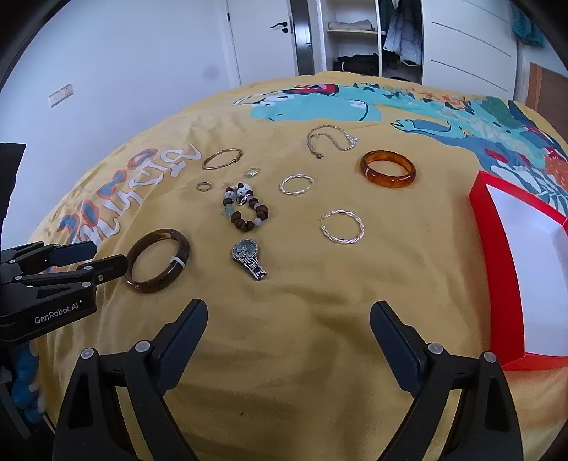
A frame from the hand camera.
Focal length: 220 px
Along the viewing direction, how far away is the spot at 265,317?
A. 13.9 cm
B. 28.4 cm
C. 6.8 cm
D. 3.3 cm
A.
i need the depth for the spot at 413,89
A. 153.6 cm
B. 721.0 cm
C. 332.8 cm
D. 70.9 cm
D.
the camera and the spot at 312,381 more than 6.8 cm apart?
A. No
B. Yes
B.
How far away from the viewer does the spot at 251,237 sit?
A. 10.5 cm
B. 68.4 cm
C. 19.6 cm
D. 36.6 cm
C.
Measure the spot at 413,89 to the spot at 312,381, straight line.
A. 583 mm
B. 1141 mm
B.
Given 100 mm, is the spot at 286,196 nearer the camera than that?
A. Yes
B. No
B.
